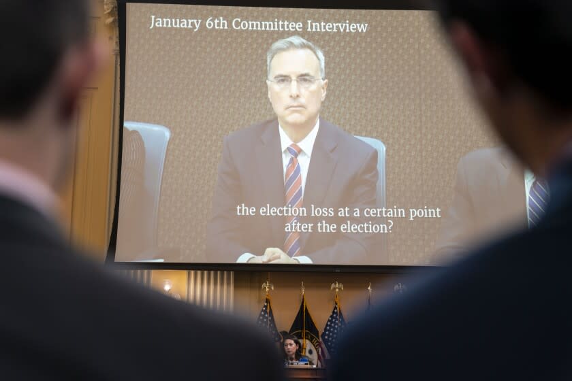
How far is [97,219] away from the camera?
755cm

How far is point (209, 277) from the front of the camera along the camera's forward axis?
7.36 m

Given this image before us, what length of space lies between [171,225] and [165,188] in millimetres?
376

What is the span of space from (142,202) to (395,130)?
2.53 m

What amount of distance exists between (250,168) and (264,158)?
0.56 feet

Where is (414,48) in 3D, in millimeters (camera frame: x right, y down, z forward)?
(1275, -1411, 7277)

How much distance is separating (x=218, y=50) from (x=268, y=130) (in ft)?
3.09

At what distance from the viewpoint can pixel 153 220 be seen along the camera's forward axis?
22.7 ft

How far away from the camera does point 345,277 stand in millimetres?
7508

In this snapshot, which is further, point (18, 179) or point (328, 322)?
point (328, 322)

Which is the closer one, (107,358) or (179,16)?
(107,358)

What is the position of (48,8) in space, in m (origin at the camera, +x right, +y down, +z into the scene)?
(-0.20, -0.15, 0.60)

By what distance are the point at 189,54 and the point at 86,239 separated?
2.18 m

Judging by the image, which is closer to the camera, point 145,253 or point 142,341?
point 142,341

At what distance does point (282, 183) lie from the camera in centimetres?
691

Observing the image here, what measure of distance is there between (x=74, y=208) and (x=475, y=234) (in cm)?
405

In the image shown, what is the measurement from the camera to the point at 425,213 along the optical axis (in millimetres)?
7004

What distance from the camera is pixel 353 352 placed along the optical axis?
0.59 m

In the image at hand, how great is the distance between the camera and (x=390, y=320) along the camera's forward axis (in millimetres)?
579

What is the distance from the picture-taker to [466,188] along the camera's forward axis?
7.10 meters

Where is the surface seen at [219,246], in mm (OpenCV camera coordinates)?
(-620, 524, 6836)
